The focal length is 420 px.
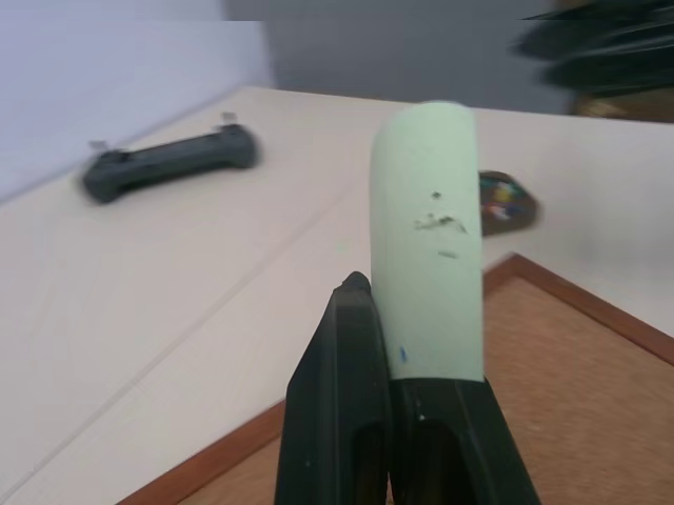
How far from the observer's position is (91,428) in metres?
0.245

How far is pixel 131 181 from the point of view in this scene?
48.3 centimetres

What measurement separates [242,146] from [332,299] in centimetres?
46.6

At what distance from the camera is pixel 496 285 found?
29.0cm

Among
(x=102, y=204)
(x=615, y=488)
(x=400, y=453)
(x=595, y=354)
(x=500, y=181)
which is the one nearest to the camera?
(x=400, y=453)

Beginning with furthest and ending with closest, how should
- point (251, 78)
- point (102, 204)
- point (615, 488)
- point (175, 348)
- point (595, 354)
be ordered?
1. point (251, 78)
2. point (102, 204)
3. point (175, 348)
4. point (595, 354)
5. point (615, 488)

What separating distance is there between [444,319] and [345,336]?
16mm

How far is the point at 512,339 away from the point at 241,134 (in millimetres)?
392

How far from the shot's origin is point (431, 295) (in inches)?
2.64

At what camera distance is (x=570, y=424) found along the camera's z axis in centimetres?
20.8

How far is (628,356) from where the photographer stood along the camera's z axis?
23.5 cm

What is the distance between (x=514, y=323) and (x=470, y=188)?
0.714 feet

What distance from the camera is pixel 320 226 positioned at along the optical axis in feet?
1.280

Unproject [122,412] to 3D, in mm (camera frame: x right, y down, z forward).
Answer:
(-130, 96, 251)

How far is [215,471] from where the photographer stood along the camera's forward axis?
208 millimetres

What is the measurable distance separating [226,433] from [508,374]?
163mm

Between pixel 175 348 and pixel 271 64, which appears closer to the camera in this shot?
pixel 175 348

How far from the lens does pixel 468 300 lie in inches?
2.63

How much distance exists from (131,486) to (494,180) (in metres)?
0.360

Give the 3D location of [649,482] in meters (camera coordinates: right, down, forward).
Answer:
(0.140, 0.102, 0.184)

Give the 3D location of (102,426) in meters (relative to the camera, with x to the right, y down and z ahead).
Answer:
(-0.139, 0.102, 0.246)

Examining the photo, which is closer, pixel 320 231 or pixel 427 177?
pixel 427 177

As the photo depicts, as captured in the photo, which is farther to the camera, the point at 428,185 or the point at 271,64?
the point at 271,64
